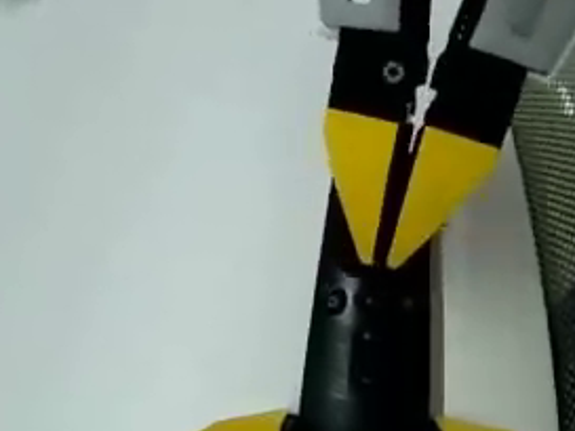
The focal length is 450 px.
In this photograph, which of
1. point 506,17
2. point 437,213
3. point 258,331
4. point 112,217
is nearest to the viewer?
point 506,17

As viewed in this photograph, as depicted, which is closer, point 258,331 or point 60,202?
point 258,331

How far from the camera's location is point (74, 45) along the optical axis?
0.303 metres

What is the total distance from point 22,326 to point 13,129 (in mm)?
147

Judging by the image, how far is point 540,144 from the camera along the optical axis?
189 millimetres

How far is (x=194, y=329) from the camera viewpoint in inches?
6.21

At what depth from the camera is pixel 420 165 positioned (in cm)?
13.0

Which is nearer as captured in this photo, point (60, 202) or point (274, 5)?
point (60, 202)

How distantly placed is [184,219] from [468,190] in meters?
0.117

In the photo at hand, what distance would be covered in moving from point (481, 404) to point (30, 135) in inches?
10.78

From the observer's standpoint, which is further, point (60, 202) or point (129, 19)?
point (129, 19)

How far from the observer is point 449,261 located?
160mm

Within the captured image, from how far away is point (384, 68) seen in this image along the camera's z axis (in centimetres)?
12.5

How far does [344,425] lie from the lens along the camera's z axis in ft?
0.366

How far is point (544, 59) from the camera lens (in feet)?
0.348

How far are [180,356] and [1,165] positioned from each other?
0.176m

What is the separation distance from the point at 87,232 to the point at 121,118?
7.6 cm

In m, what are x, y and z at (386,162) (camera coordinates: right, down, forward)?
(0.030, -0.016, 0.134)

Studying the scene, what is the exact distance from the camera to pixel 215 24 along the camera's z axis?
28.9 cm

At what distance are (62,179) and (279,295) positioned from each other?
0.136 metres

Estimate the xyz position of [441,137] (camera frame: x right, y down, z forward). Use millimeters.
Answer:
(45, -23, 125)

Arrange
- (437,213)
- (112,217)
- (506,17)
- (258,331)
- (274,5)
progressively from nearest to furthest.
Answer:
(506,17), (437,213), (258,331), (112,217), (274,5)

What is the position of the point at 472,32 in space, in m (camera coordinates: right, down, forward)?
(0.051, -0.053, 0.111)
